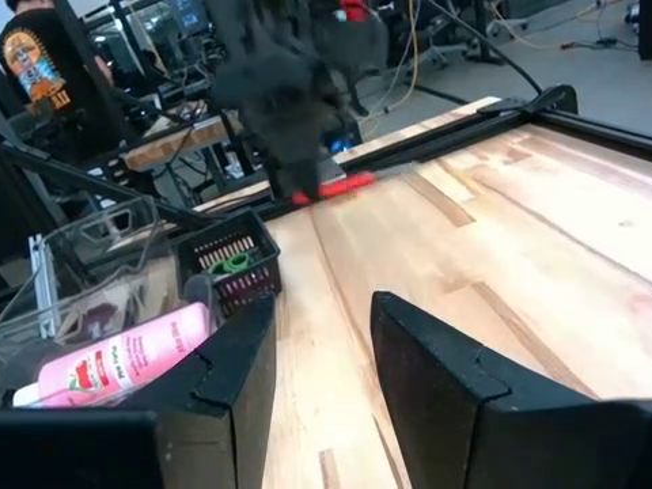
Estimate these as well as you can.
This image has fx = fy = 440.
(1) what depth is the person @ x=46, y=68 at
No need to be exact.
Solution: about 164 centimeters
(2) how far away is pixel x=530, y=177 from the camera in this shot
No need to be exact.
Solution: about 54 centimeters
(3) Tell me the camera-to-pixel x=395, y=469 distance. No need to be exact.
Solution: about 28 centimeters
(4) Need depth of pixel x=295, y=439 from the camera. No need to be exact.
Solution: about 32 centimeters
